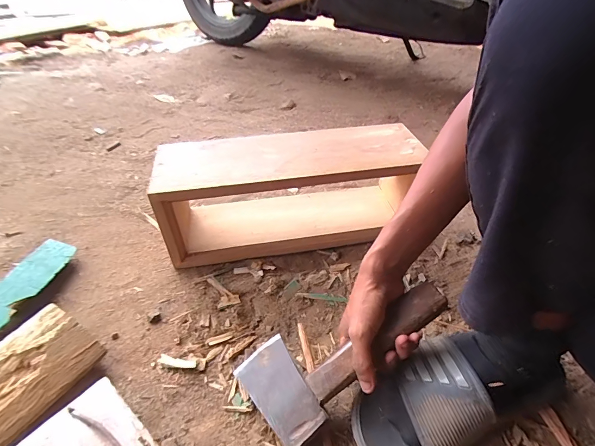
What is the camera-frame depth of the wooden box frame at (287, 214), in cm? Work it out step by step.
Edge pixels: (148, 187), (424, 159)
True size parallel to the image plane ~ 45.2 cm
Size in pixels = sqrt((424 - 148)**2 + (187 - 159)**2) = 277 px
Focal length ~ 340 px
Depth = focal length * true size / size in pixels = 340 * 45.2 / 277 = 55.5 cm
